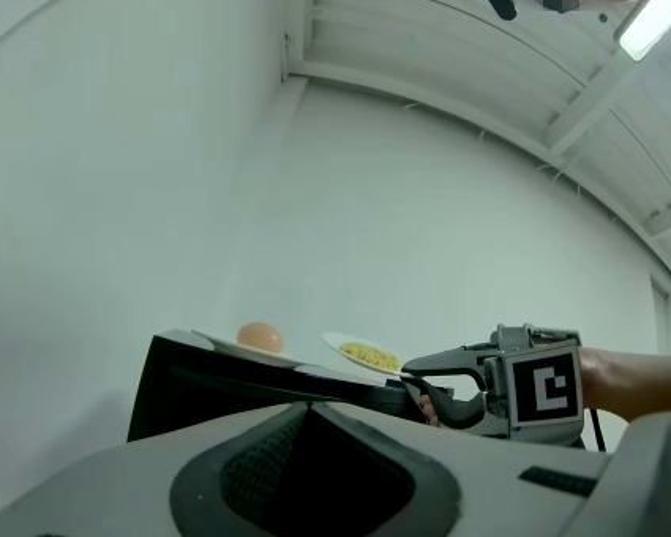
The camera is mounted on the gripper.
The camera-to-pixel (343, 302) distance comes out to 40.4 inches.
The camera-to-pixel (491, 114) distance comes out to 54.9 inches.
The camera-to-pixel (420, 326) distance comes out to 41.3 inches.
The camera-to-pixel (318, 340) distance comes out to 37.7 inches.
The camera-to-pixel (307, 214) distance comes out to 44.4 inches.
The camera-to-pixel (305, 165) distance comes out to 48.1 inches.
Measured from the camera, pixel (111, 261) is 17.6 inches away.
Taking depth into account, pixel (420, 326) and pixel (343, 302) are 14.7 inches apart.
